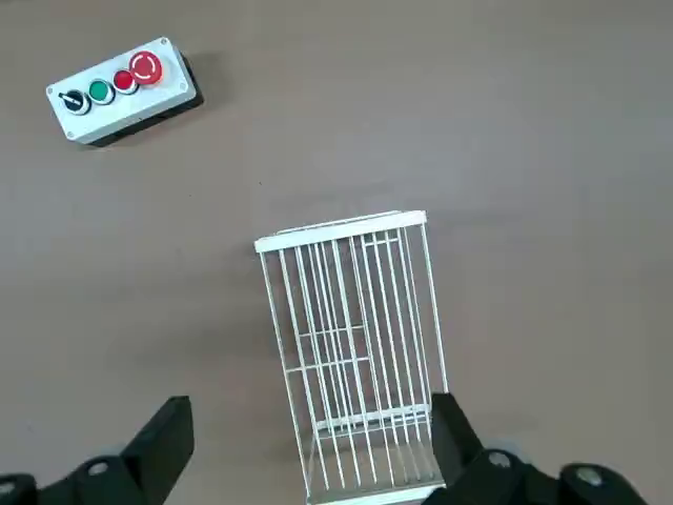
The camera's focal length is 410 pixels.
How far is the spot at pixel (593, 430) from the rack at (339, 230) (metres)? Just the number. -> 0.54
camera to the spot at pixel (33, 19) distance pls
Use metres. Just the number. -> 0.56
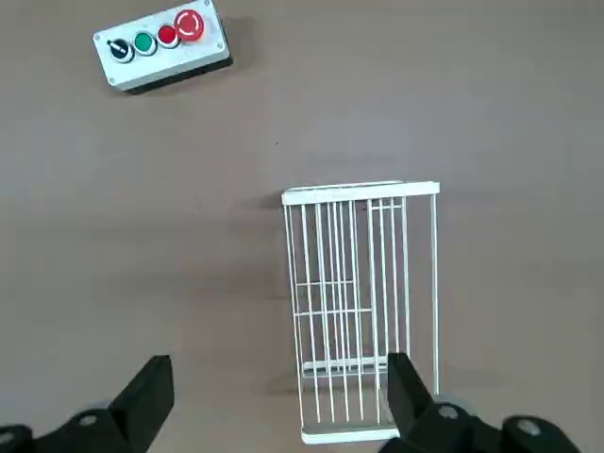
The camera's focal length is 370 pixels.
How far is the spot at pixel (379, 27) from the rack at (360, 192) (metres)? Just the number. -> 0.30
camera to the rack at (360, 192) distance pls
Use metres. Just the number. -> 0.41
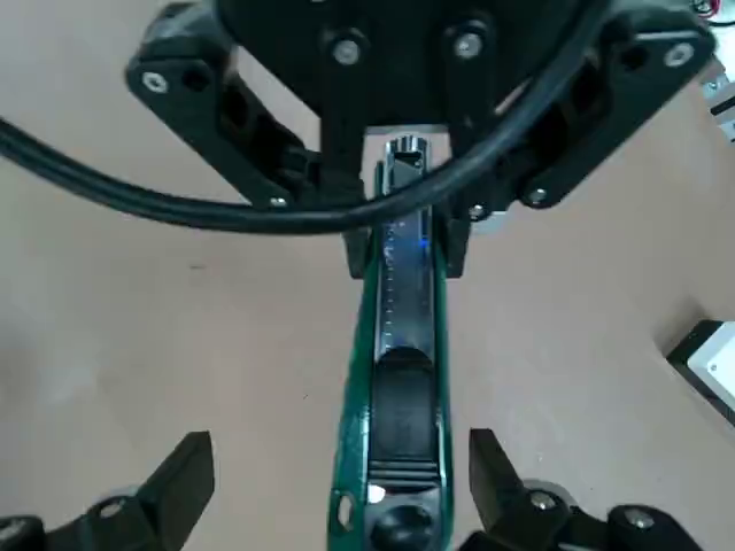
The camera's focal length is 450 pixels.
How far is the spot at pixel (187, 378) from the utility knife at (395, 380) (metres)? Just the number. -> 0.48
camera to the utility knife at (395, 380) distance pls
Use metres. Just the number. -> 0.14
